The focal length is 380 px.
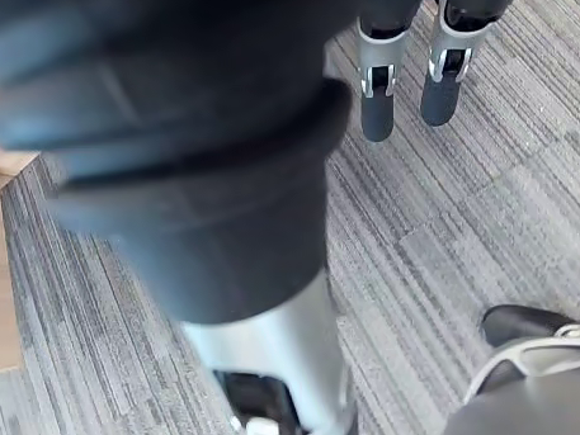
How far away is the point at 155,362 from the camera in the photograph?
2.353 feet

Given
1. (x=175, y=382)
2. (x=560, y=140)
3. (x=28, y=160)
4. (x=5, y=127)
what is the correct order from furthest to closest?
(x=28, y=160) > (x=175, y=382) > (x=560, y=140) > (x=5, y=127)

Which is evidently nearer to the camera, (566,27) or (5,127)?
(5,127)

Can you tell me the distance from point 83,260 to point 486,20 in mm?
866

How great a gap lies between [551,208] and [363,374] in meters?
0.353

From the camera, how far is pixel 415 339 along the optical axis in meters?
0.547

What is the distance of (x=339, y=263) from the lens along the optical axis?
60.5cm

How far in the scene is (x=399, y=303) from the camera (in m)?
0.561

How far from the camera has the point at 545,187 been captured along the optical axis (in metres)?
0.504

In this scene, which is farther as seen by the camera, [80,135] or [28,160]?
[28,160]

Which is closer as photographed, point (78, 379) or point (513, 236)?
point (513, 236)

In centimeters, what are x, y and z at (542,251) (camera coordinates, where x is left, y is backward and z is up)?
(-33.7, -49.6, -4.6)

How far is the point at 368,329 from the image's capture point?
57.4cm

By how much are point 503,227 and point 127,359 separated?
689mm

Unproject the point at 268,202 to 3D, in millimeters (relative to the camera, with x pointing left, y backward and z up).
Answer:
(3, -48, 2)

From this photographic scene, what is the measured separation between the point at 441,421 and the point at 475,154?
0.379 metres

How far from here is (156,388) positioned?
71.0 cm

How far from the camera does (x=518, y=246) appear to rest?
50.8cm

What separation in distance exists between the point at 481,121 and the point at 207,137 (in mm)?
593

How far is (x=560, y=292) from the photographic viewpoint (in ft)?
1.582

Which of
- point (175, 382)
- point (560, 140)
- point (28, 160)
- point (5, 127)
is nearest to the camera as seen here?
point (5, 127)

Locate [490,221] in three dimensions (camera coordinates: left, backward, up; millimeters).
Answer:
(-281, -525, -5)

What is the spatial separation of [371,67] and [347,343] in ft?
1.694
